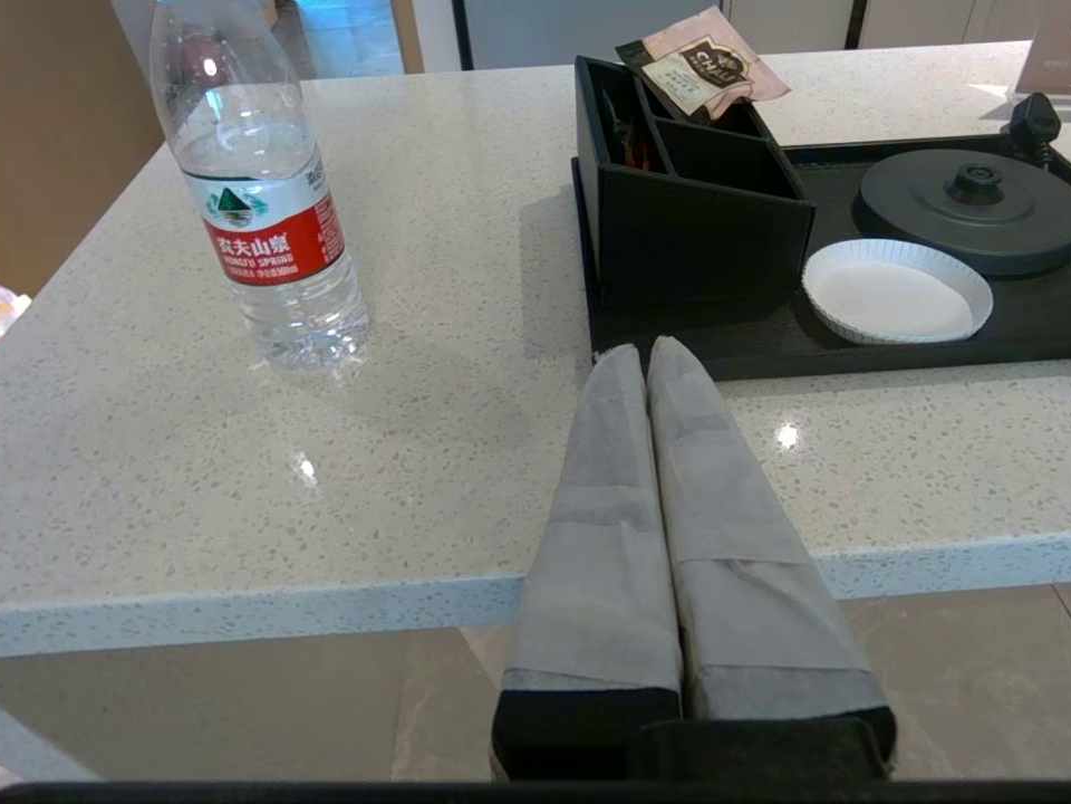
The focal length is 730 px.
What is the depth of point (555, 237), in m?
0.51
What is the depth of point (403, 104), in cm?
69.9
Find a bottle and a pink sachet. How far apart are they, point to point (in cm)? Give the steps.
Bottle: at (222, 70), depth ~ 30.2 cm
Pink sachet: at (703, 70), depth ~ 50.2 cm
Difference across the image ~ 25.3 cm
Depth difference = 50.2 - 30.2 = 20.0 cm
Straight-line distance = sqrt(difference across the image**2 + depth difference**2) = sqrt(25.3**2 + 20.0**2) = 32.3 cm
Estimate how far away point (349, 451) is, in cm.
36.6
